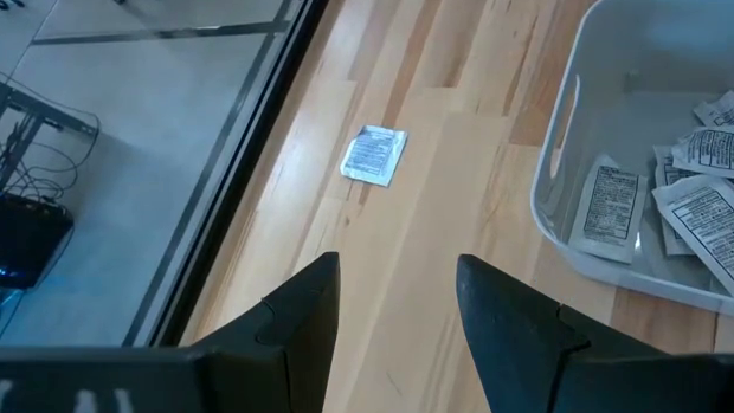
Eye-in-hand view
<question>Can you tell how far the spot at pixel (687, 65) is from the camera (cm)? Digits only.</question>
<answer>21.2</answer>
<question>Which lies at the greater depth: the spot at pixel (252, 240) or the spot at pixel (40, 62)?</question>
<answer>spot at pixel (40, 62)</answer>
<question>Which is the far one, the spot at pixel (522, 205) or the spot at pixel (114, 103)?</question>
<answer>spot at pixel (114, 103)</answer>
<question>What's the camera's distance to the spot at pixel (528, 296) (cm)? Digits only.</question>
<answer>7.9</answer>
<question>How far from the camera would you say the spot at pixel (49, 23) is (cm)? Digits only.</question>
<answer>365.5</answer>
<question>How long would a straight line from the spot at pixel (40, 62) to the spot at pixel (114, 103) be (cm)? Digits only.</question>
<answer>143.4</answer>
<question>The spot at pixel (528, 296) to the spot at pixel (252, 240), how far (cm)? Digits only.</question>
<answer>31.0</answer>
